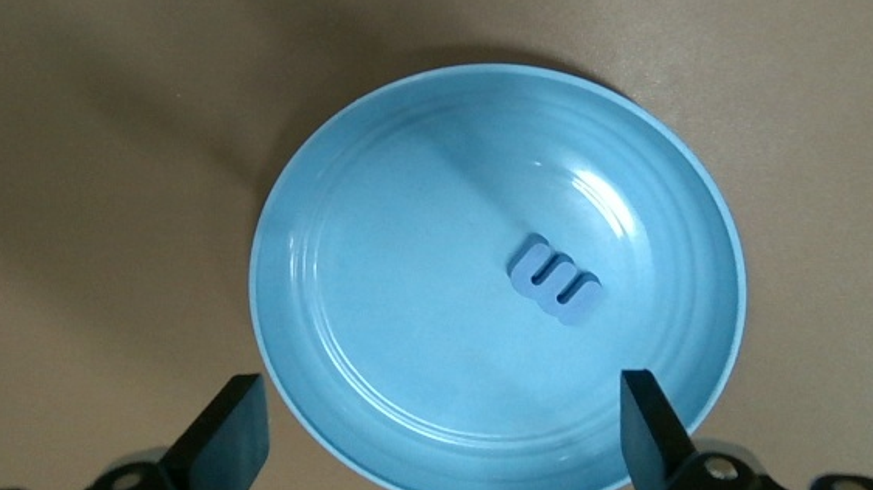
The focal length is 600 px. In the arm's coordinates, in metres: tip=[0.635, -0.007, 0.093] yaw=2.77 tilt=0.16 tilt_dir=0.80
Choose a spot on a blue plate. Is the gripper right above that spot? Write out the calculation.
Blue plate: at (492, 236)
Where the gripper would land: (468, 248)
Offset right in the image ≈ 0.010 m
Offset up in the image ≈ 0.006 m
Image right, in the arm's axes = (cos(yaw), sin(yaw)) = (cos(2.77), sin(2.77)) = (-0.932, 0.363)
Image up, in the arm's axes = (-sin(yaw), cos(yaw)) = (-0.363, -0.932)
Move = offset right × image right + offset up × image up = 0.010 × (-0.932, 0.363) + 0.006 × (-0.363, -0.932) = (-0.011, -0.002) m
Goal = tip + move = (0.635, -0.007) + (-0.011, -0.002) = (0.624, -0.009) m
Distance to move = √((-0.011)² + (-0.002)²) = 0.011 m
Lined up (within 0.02 m)? 0.011 < 0.02, so yes
